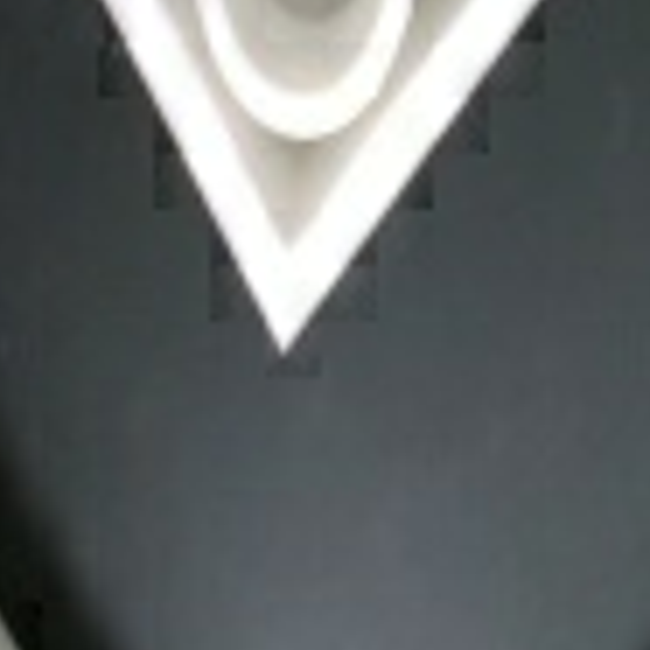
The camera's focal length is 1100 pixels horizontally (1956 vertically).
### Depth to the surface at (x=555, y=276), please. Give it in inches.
7.5

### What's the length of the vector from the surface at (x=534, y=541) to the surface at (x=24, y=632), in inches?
3.6

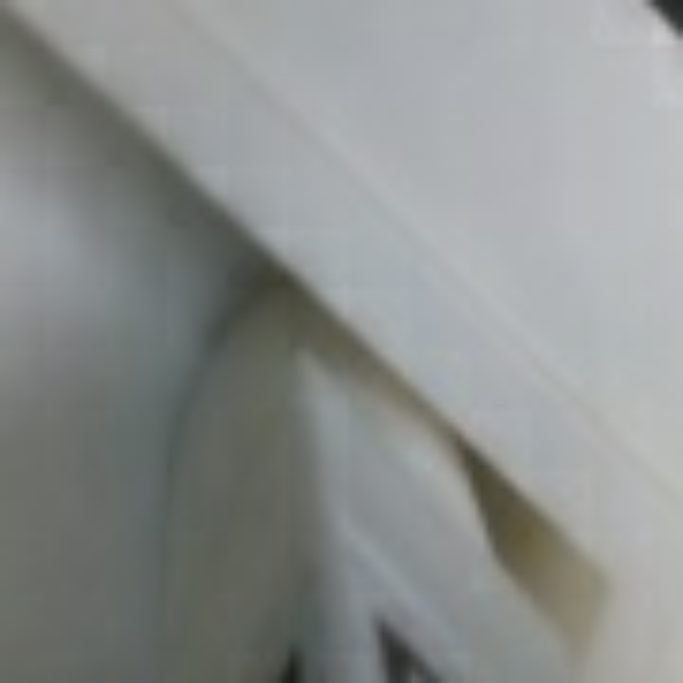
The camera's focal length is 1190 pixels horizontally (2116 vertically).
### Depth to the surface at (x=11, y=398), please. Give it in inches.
5.0

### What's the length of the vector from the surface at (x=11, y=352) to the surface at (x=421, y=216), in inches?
1.9

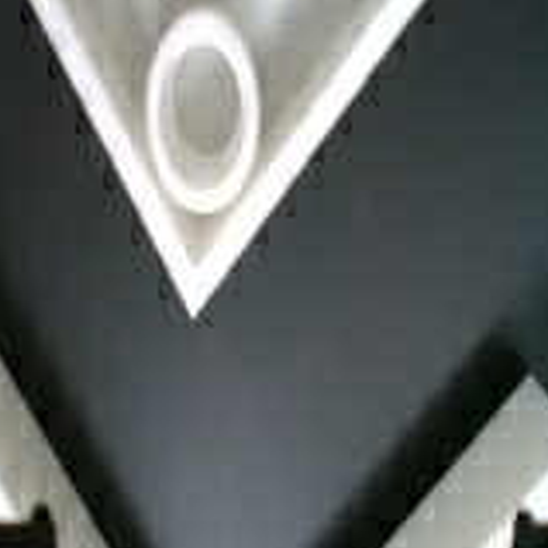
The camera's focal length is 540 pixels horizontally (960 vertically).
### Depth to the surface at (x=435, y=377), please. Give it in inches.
8.0

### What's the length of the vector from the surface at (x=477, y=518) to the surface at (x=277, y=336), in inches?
3.0

